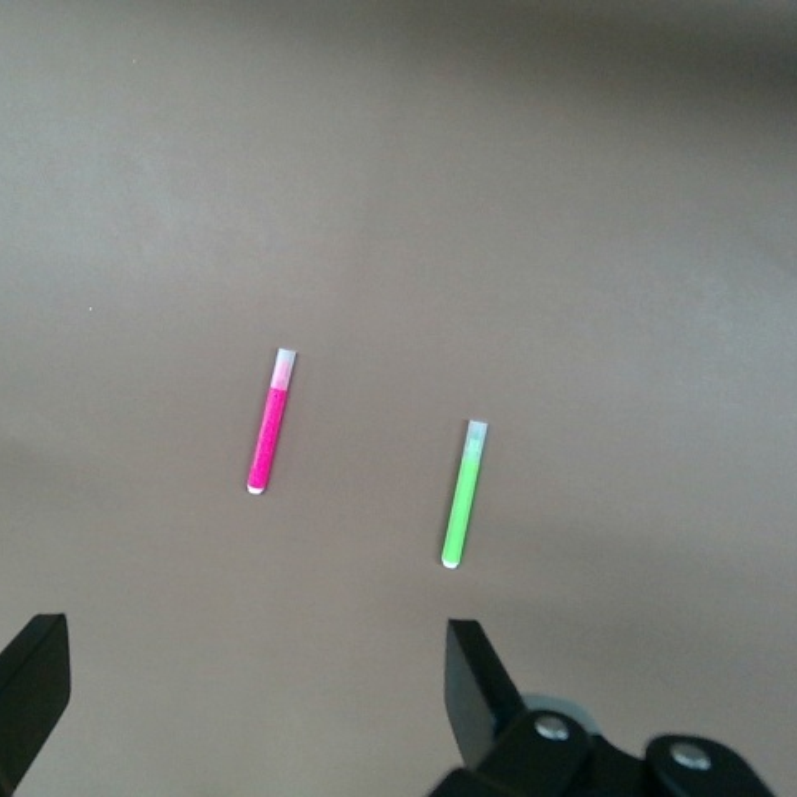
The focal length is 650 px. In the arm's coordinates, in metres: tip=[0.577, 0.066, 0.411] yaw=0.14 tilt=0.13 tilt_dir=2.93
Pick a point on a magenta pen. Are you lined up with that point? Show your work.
Magenta pen: at (271, 422)
Going straight down, the gripper lands at: (344, 434)
Gap right in the picture ≈ -0.066 m
Gap up in the picture ≈ 0.010 m
Picture right, in the arm's axes = (cos(yaw), sin(yaw)) = (cos(0.14), sin(0.14)) = (0.990, 0.140)
Picture up, in the arm's axes = (-sin(yaw), cos(yaw)) = (-0.140, 0.990)
Move = gap right · picture right + gap up · picture up = -0.066 · (0.990, 0.140) + 0.010 · (-0.140, 0.990) = (-0.067, 0.001) m
Target = tip + move = (0.577, 0.066) + (-0.067, 0.001) = (0.510, 0.067) m
Distance to move = √((-0.067)² + 0.001²) = 0.067 m
Lined up (within 0.02 m)? 0.067 ≥ 0.02, so no
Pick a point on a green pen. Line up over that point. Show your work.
Green pen: at (464, 493)
Going straight down, the gripper lands at: (344, 434)
Gap right in the picture ≈ 0.104 m
Gap up in the picture ≈ -0.052 m
Picture right, in the arm's axes = (cos(yaw), sin(yaw)) = (cos(0.14), sin(0.14)) = (0.990, 0.140)
Picture up, in the arm's axes = (-sin(yaw), cos(yaw)) = (-0.140, 0.990)
Move = gap right · picture right + gap up · picture up = 0.104 · (0.990, 0.140) + (-0.052) · (-0.140, 0.990) = (0.110, -0.037) m
Target = tip + move = (0.577, 0.066) + (0.110, -0.037) = (0.687, 0.029) m
Distance to move = √(0.110² + (-0.037)²) = 0.116 m
Lined up before the move (within 0.02 m)? 0.116 ≥ 0.02, so no
